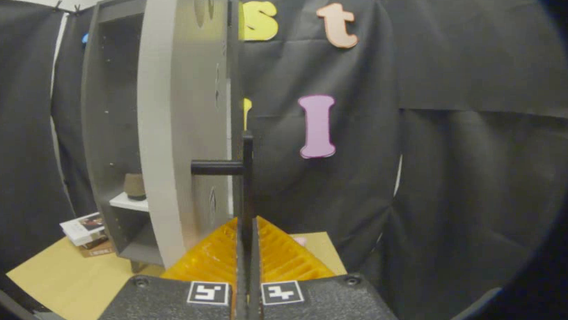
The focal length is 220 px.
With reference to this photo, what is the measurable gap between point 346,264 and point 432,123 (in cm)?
99.2

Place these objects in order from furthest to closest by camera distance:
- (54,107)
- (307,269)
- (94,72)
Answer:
(54,107) → (94,72) → (307,269)

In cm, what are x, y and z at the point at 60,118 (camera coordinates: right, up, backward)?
(-114.3, 19.5, -69.6)

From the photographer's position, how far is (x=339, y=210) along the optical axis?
3.523ft

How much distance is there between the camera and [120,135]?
52.3cm

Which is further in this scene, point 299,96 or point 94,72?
point 299,96

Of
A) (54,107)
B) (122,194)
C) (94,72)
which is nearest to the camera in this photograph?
(94,72)

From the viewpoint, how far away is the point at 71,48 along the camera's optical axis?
0.627 metres

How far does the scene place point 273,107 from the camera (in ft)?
3.034

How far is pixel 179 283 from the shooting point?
0.064 metres

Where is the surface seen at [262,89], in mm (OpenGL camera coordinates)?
(-85, 341, -908)

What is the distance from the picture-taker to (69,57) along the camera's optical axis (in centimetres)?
63.6

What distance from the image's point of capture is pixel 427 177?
2.779 feet

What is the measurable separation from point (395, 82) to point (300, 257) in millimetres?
1115

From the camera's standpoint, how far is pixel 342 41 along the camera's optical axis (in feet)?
2.884

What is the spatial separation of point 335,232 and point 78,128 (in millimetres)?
1458

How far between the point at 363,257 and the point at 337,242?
0.836 feet

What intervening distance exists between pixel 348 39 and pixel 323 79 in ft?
0.901

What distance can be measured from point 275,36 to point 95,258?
1.320m

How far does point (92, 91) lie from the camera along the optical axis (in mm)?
378

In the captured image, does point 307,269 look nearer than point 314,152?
Yes

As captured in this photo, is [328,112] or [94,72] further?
[328,112]

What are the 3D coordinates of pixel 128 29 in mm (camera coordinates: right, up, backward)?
(-446, 434, -428)
